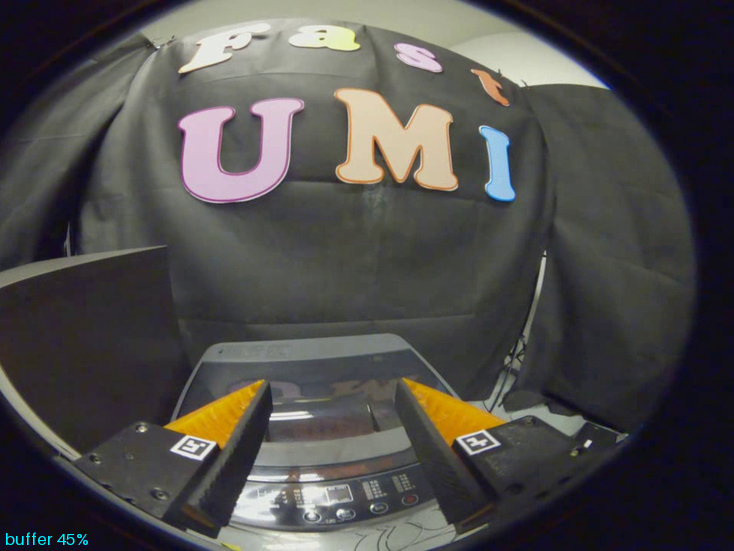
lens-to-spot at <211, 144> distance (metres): 0.42
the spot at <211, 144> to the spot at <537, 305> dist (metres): 1.35
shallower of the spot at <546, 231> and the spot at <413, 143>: spot at <413, 143>
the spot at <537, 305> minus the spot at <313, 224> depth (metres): 0.42
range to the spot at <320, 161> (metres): 0.51
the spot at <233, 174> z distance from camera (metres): 0.46
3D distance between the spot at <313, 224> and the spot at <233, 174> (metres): 0.23
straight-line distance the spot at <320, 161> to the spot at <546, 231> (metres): 0.87
